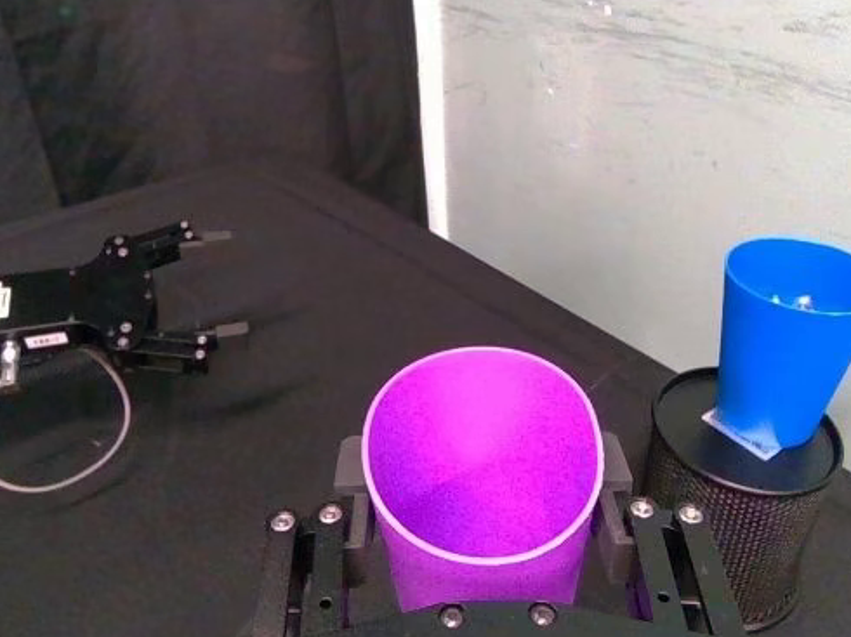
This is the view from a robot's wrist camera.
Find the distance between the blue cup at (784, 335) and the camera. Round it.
28 cm
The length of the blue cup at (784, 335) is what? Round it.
10 cm
